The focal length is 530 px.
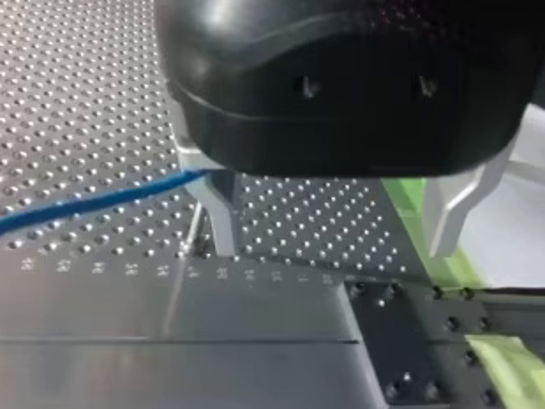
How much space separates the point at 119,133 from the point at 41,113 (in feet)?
0.201

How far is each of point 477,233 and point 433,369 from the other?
190mm

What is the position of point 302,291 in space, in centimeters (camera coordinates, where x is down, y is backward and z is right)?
(6.2, -37.8, 2.1)

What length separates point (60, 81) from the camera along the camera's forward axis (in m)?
0.490

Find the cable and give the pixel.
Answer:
[46,214]

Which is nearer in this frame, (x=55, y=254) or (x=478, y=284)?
(x=55, y=254)

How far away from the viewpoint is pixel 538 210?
1.895ft

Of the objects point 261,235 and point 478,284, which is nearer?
point 261,235

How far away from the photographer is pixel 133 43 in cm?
58.5

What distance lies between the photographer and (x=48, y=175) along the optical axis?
0.396 metres

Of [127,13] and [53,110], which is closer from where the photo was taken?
[53,110]

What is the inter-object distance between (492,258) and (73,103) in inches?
15.52

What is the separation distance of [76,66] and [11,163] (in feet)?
0.525

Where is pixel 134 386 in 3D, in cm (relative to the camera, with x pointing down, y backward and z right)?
(9.8, -28.9, -7.4)

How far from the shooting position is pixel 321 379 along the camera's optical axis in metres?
0.326

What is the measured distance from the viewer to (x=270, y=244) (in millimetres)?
406

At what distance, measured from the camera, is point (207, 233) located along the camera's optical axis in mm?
395

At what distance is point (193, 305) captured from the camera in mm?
341
